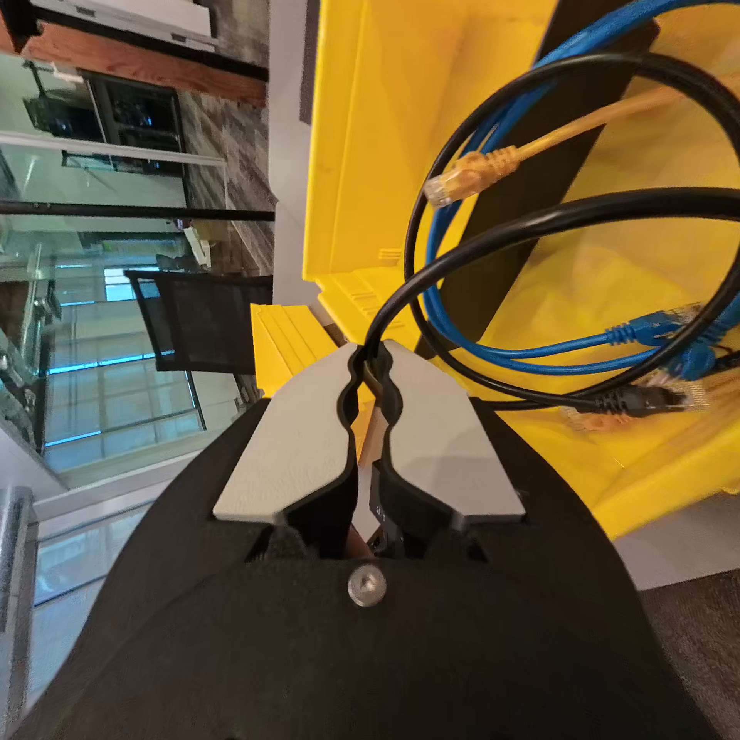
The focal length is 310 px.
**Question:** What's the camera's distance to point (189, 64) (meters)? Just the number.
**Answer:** 1.898

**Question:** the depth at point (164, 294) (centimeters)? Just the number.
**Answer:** 98.8

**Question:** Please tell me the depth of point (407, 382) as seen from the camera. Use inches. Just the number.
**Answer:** 3.9

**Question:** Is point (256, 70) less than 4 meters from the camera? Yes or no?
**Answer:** Yes

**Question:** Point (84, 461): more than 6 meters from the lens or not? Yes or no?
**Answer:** No

